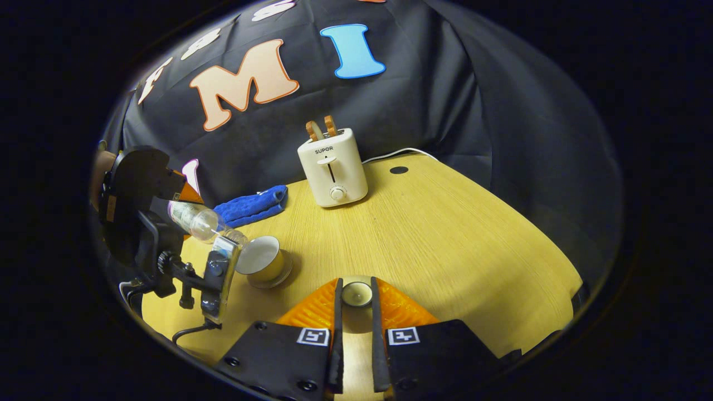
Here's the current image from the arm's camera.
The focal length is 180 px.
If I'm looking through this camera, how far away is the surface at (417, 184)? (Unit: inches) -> 16.5 inches.
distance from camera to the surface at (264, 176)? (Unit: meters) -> 0.623 meters.
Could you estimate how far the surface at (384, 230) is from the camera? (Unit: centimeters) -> 30.0 centimeters.
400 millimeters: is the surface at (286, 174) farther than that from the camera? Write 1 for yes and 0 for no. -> 1
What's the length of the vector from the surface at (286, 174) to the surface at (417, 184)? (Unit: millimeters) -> 473 millimeters.
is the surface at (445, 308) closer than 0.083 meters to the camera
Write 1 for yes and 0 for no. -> 0
